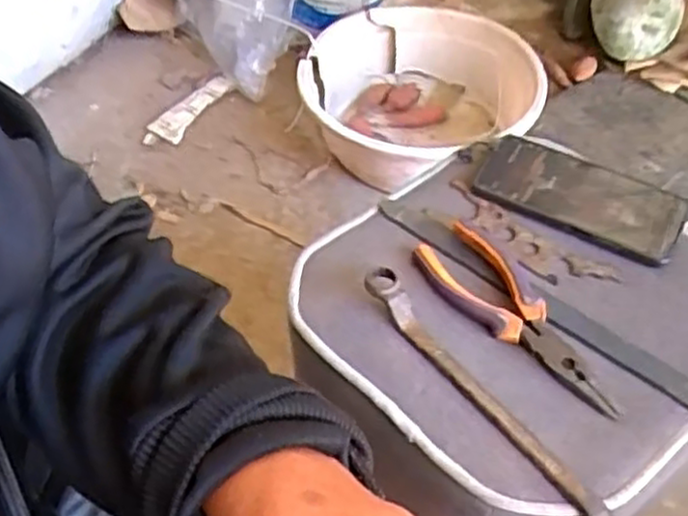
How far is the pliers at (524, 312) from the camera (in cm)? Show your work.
Edges: (417, 246), (622, 414)
True span across the view ≈ 18.8 cm
Span in pixels = √((622 - 417)² + (414 - 246)²) = 265 px
Focal length ≈ 760 px
Distance = focal length × true span / span in pixels = 760 × 18.8 / 265 = 53.9 cm
